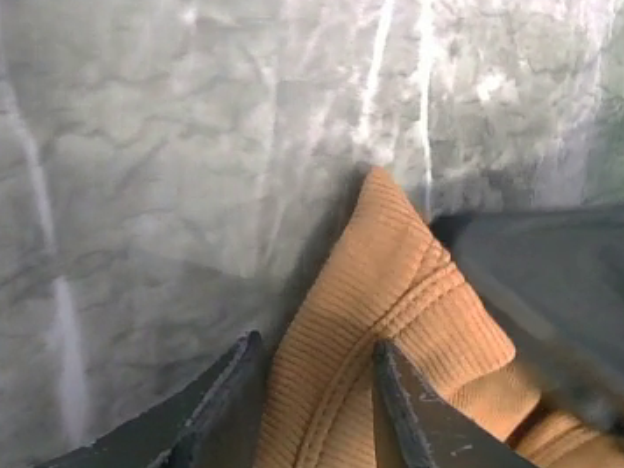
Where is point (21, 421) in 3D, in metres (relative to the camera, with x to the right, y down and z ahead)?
(-0.051, 0.033, 0.122)

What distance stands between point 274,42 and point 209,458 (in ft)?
0.28

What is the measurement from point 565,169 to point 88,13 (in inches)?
6.44

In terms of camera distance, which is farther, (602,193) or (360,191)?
(602,193)

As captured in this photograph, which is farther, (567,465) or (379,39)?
(567,465)

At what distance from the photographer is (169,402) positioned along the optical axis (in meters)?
0.10

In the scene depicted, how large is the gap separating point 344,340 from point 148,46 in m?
0.07

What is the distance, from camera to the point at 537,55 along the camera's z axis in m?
0.20

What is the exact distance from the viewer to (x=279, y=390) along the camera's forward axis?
0.15 meters

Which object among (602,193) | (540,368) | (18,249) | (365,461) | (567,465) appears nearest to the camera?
(18,249)

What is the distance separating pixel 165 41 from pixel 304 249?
0.06 m

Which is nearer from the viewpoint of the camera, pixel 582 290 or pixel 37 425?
pixel 37 425

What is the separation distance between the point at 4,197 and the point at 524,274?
0.345 ft

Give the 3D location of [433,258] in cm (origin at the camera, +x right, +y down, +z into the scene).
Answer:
(2.7, 0.5, 14.9)

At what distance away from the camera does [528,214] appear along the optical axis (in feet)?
0.50

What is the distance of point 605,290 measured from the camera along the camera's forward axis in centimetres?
15.3

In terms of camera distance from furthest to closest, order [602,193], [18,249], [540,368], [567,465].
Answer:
1. [602,193]
2. [567,465]
3. [540,368]
4. [18,249]

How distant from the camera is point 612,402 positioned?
0.15 meters

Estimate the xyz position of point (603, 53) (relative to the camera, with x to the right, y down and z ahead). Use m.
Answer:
(0.097, -0.060, 0.226)

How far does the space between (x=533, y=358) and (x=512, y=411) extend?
0.03 m

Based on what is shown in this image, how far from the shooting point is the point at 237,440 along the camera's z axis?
4.27 inches

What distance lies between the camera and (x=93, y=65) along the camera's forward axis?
118 millimetres

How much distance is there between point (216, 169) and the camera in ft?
0.45
